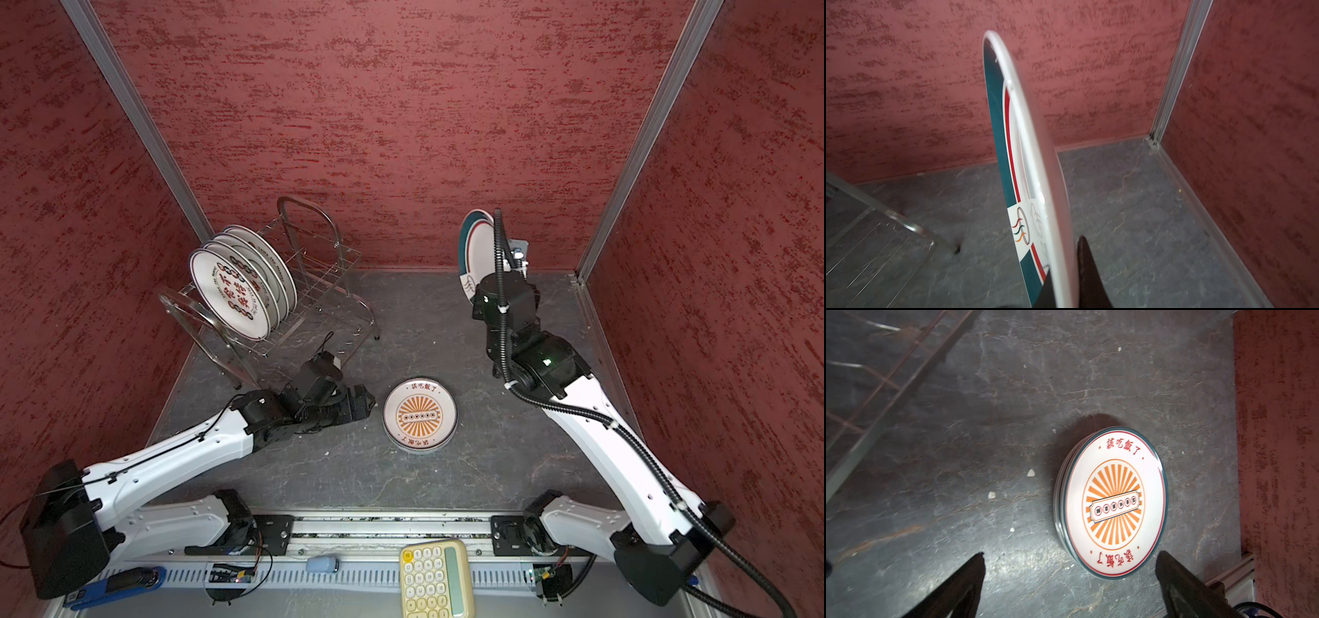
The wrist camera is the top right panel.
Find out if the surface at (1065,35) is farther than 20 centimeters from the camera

yep

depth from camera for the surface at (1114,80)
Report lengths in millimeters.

around 513 millimeters

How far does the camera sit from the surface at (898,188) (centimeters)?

around 59.2 centimeters

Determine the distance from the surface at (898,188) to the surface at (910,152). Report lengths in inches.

around 4.9 inches

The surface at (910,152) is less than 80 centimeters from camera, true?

yep

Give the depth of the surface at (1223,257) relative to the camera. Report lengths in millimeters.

around 391 millimeters

